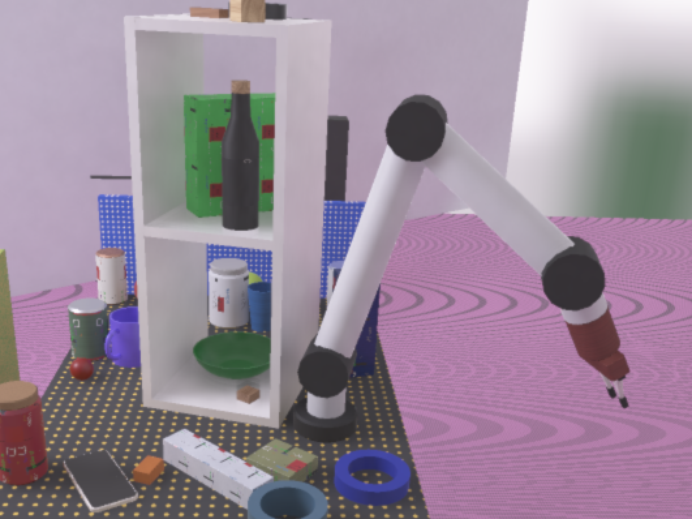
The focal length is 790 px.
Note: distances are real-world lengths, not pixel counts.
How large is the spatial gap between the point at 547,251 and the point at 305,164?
42.7 cm

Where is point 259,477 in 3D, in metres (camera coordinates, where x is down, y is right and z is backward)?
(0.317, -0.125, -1.131)

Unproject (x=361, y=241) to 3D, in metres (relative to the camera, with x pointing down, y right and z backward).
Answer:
(-0.026, 0.023, -1.215)

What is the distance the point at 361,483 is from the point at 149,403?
44.1 cm

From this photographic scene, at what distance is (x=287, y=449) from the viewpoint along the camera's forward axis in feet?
4.03

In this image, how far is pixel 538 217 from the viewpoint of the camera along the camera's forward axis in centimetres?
114.0

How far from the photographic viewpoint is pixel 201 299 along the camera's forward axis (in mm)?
1572

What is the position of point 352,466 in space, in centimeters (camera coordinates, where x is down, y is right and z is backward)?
(32.2, 1.0, -122.0)

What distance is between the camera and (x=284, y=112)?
46.28 inches

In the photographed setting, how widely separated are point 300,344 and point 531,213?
0.50m

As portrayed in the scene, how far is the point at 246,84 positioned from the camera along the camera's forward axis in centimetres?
122.9

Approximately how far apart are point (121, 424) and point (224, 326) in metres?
0.44

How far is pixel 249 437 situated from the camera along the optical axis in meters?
1.31

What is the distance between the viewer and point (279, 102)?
1173mm

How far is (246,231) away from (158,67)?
0.30 metres

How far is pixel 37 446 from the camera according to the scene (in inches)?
44.83

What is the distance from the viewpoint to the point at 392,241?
3.999ft
